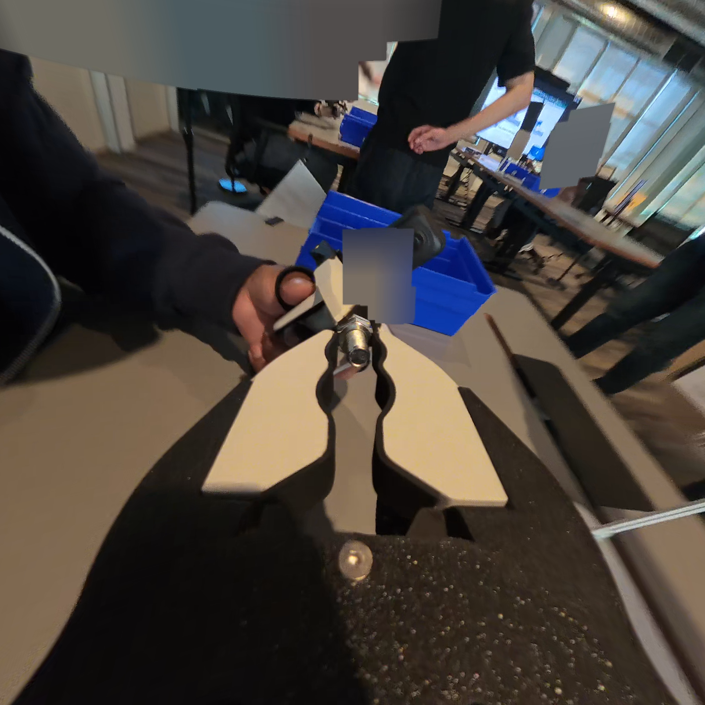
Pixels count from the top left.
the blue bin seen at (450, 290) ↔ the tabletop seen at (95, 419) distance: 425 mm
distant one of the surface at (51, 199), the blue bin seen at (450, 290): the blue bin seen at (450, 290)
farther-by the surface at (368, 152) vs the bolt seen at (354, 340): 995 mm
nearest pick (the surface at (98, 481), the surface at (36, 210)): the surface at (98, 481)
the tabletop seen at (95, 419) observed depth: 243 mm
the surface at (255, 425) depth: 79 mm
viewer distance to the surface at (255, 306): 260 mm
